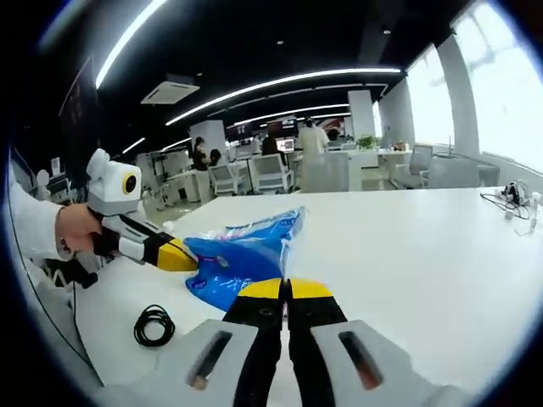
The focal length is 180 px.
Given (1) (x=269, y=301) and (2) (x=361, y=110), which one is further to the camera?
(2) (x=361, y=110)

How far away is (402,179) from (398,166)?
21.4 centimetres

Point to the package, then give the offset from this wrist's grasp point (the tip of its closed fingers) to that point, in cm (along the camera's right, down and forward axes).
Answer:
[242,253], offset (-4.4, -0.9, 1.5)

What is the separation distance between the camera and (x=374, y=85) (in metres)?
4.128

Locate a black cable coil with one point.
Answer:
(154, 325)

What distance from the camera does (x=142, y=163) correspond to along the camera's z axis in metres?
4.133

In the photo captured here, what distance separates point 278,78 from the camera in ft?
11.219

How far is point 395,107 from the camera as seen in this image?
3.961 m

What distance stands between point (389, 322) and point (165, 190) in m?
5.177

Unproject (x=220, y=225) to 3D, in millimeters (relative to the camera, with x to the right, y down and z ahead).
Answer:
(-275, 125, 771)

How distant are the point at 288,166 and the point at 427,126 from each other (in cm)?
303.4

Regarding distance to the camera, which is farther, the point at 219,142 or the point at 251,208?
the point at 219,142

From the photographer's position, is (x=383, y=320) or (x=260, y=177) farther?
(x=260, y=177)

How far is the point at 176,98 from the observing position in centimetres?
278.7

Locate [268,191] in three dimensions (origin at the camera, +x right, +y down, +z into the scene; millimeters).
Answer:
(-205, -101, 2886)

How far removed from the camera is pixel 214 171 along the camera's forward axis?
9.878 ft

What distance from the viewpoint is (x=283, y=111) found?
5.331 m

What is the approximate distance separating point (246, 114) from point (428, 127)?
5.261 m

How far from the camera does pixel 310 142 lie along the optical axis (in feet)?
8.505
